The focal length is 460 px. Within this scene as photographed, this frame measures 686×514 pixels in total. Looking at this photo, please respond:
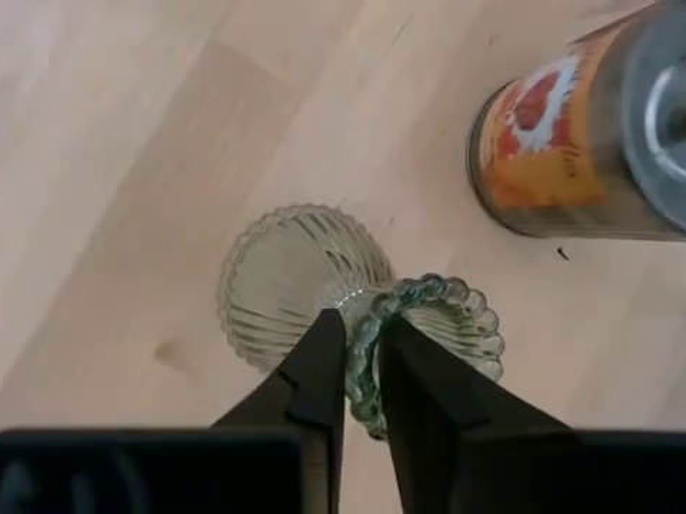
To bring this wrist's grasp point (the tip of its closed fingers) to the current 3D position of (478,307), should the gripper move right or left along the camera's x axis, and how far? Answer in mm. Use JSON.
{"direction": "right", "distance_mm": 29}

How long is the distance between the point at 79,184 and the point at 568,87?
181 mm

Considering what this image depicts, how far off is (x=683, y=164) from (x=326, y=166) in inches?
4.84

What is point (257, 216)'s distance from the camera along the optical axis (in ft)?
0.643

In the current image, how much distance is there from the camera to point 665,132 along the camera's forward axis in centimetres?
13.0

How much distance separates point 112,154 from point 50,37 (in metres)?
0.050

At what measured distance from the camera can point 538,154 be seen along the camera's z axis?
163 mm

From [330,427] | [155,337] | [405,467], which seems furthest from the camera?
[155,337]

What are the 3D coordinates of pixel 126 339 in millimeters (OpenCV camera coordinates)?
(-89, 34, 187)

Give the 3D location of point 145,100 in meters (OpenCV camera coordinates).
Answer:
(-0.080, -0.063, 0.183)

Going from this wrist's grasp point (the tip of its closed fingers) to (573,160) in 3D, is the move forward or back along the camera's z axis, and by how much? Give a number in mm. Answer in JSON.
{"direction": "forward", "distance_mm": 39}

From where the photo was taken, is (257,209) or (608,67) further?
(257,209)

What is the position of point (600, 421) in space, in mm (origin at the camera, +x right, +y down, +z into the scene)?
(128, 82, 237)

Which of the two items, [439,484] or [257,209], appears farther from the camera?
[257,209]

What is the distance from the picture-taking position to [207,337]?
194 millimetres

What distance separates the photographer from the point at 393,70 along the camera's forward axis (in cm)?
20.4

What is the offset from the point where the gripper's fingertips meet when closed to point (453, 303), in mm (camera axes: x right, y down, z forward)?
(22, -7, 8)

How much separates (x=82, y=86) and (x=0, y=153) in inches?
1.61

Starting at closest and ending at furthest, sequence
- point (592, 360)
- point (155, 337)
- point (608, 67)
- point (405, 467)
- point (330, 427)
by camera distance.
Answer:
point (330, 427), point (405, 467), point (608, 67), point (155, 337), point (592, 360)

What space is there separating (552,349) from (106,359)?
202 millimetres

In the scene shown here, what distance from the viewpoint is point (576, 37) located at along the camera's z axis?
221mm

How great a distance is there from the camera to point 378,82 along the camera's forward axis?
0.203 metres

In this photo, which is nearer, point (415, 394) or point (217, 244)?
point (415, 394)

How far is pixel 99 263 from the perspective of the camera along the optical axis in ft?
0.602

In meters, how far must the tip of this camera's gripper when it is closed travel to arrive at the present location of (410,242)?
0.107

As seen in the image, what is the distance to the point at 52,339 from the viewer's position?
0.181 metres
